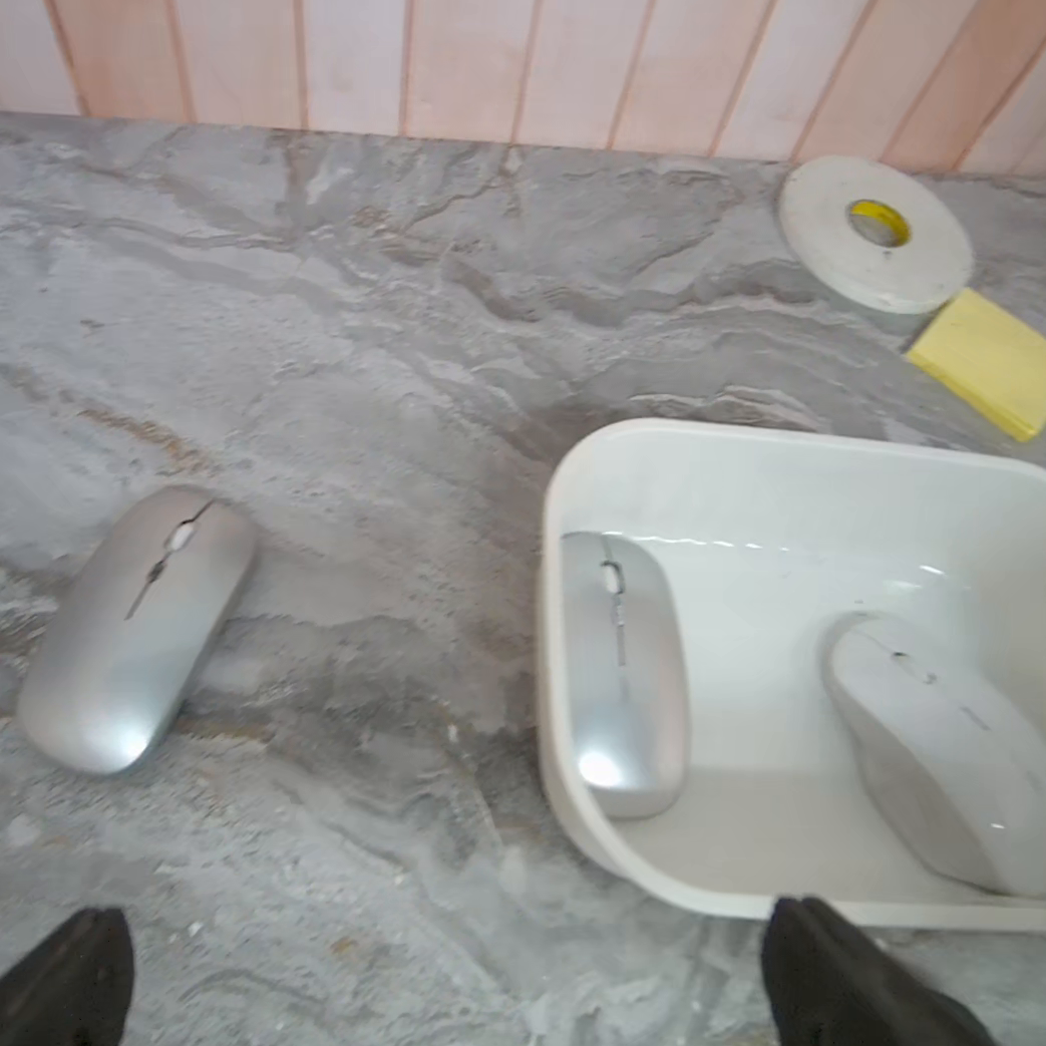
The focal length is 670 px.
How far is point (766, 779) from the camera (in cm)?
27.1
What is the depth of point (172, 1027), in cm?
21.8
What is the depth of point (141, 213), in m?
0.370
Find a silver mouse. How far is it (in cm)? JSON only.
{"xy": [134, 628], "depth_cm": 24.7}
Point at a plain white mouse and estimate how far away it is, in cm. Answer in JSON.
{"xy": [963, 774], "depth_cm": 25.1}
